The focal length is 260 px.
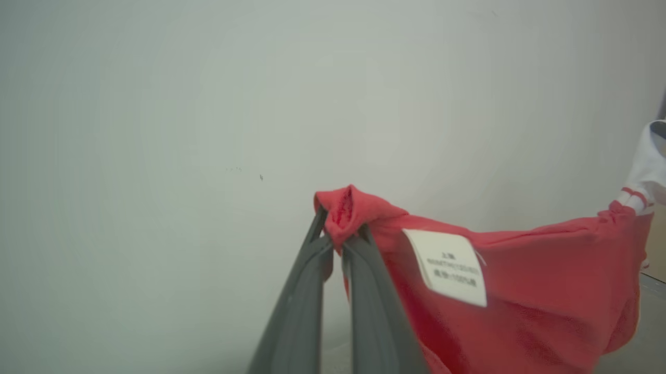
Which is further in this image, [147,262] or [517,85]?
[517,85]

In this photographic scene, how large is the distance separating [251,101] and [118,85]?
6.12 inches

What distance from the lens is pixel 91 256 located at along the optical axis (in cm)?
32.1

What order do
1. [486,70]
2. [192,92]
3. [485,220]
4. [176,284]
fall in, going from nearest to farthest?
[192,92]
[176,284]
[486,70]
[485,220]

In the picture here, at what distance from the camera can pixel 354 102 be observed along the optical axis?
0.417 m

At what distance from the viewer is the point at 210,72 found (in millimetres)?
327

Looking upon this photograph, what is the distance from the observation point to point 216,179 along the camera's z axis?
361 millimetres

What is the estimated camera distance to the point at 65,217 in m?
0.300

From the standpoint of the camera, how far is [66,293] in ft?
1.045

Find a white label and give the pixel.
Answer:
(450, 267)

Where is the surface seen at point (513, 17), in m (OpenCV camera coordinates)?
(0.389, -0.389, 0.513)

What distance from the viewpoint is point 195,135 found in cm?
33.7

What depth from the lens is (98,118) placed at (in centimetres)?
29.1

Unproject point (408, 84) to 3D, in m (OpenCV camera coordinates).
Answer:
(0.142, -0.212, 0.465)

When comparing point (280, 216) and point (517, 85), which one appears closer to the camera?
point (280, 216)

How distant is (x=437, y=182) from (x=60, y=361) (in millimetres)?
698

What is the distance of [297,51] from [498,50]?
1.468 ft

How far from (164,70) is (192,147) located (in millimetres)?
99
